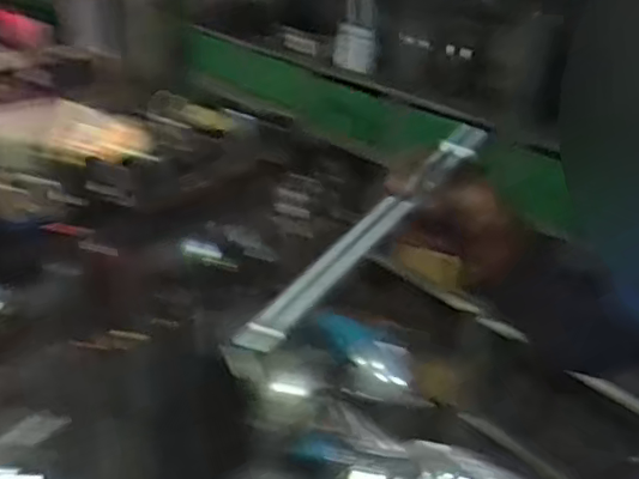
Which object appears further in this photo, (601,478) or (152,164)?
(601,478)

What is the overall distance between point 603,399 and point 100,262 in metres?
1.074

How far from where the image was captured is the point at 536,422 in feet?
4.930

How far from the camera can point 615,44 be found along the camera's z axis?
892 millimetres

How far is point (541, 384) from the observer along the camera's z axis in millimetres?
1432

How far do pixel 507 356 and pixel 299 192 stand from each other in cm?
97.4

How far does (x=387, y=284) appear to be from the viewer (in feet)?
5.949

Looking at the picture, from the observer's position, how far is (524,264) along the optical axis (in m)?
1.261

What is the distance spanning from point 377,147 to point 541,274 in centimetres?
53.7

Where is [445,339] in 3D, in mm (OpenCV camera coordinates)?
(315, 250, 1675)

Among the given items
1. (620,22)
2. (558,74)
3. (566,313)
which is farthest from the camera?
(566,313)

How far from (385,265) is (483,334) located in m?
0.355

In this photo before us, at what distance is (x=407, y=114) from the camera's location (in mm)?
1468

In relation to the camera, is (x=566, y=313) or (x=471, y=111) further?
(x=471, y=111)

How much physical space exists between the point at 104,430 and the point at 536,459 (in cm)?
119.7

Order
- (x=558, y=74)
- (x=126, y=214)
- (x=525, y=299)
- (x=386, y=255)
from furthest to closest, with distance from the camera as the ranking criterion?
(x=386, y=255), (x=525, y=299), (x=558, y=74), (x=126, y=214)

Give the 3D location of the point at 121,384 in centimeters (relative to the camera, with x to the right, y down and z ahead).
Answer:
(-20.4, 15.0, 69.0)

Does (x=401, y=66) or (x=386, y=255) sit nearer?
(x=401, y=66)

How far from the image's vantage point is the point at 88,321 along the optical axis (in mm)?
595

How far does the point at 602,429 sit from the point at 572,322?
0.281m

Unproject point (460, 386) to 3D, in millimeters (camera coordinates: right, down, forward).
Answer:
(362, 376, 1713)

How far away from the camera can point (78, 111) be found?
0.993 metres

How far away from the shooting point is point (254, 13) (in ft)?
6.240
